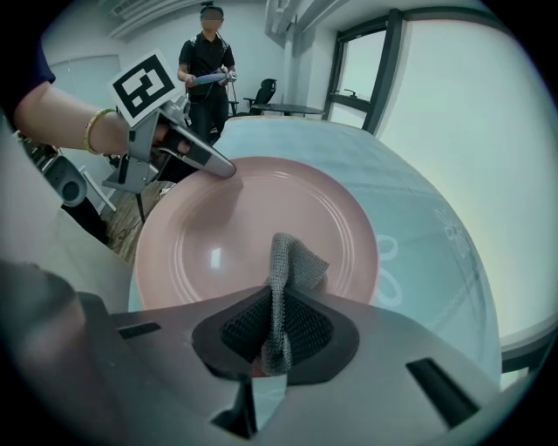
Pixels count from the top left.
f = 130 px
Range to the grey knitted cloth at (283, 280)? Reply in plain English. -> Maybe 10.7 cm.
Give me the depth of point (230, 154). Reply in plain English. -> I'd estimate 27.4 cm.
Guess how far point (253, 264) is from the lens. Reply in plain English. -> Estimated at 13.5 cm.
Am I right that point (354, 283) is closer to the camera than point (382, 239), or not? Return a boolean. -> true
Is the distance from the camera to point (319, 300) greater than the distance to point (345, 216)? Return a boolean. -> false
